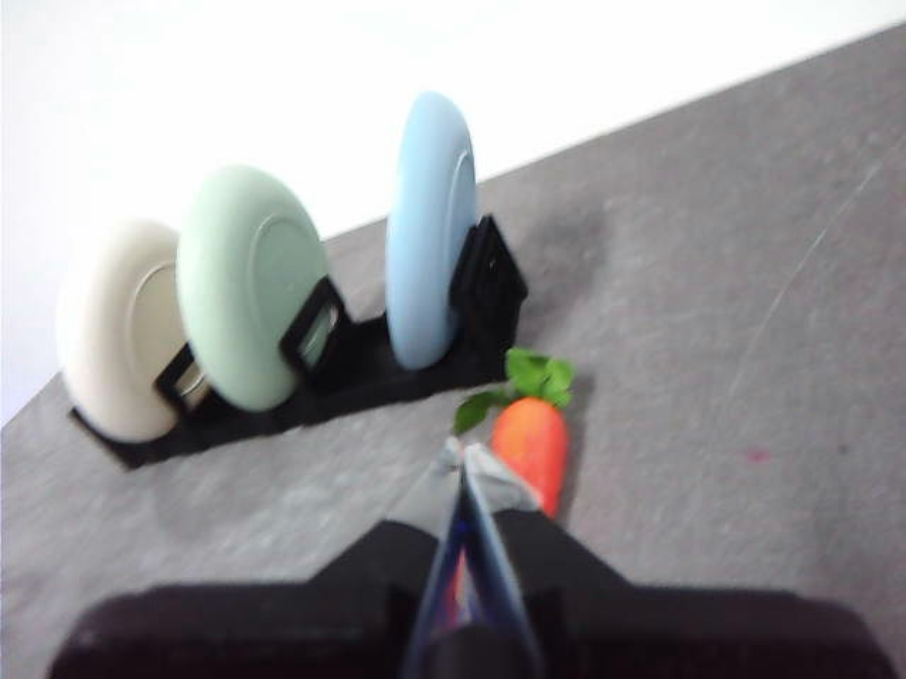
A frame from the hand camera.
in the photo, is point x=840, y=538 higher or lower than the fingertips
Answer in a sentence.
In the photo, point x=840, y=538 appears lower than the fingertips.
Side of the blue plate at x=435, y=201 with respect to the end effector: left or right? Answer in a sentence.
In this image, the blue plate at x=435, y=201 sits on the gripper's left.
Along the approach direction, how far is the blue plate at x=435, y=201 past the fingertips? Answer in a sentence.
Measured along the approach axis, the fingertips are short of the blue plate at x=435, y=201 by 26.9 centimetres.
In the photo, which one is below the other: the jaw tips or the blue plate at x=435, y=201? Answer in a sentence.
The jaw tips appear below the blue plate at x=435, y=201 in the photo.
